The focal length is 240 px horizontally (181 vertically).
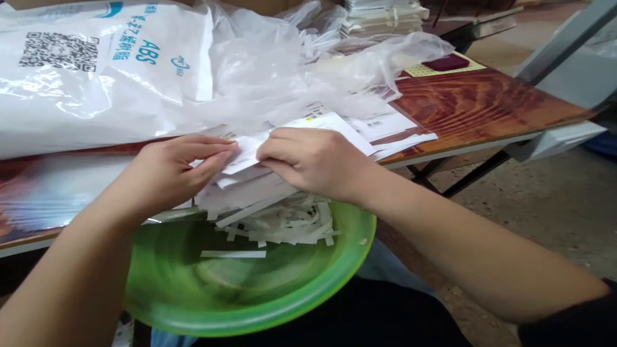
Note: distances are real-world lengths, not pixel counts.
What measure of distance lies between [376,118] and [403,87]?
5.50 inches

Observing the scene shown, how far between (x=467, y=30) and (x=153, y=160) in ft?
3.336

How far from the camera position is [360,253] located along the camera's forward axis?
0.273 meters

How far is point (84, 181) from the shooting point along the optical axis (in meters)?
0.303

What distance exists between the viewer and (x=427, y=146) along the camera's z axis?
0.350 m

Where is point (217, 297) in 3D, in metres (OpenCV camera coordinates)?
(-0.124, 0.216, 0.344)

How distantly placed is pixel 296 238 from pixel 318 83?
0.328 meters

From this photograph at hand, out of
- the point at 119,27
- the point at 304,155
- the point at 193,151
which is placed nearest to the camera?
the point at 304,155

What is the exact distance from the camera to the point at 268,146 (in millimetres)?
199

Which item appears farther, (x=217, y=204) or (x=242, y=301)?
(x=242, y=301)

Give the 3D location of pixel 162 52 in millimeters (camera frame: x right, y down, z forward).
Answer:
(-214, -235, 299)

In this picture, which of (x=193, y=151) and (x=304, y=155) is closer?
(x=304, y=155)

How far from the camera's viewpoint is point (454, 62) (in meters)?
0.491

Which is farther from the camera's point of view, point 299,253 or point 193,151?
point 299,253

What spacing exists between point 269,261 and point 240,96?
329 millimetres

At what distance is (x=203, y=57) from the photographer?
13.41 inches

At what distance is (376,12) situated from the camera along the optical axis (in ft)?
1.635

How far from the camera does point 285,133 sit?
0.664ft

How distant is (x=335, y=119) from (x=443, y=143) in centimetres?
16.1

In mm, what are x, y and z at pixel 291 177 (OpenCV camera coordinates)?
(-16, 4, 215)

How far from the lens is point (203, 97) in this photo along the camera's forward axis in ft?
0.973

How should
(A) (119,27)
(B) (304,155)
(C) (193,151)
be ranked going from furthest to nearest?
(A) (119,27) → (C) (193,151) → (B) (304,155)

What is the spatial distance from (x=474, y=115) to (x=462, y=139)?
0.262 ft
